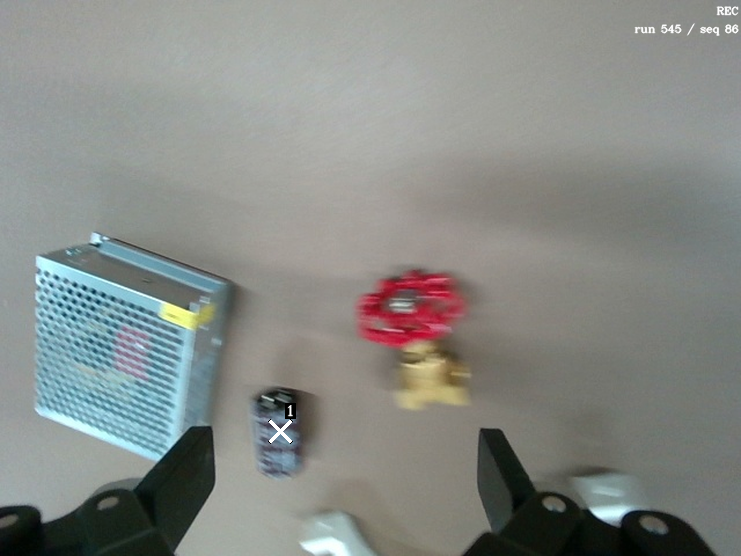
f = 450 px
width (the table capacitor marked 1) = 27 mm
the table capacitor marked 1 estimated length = 53 mm
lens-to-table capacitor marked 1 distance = 262 mm
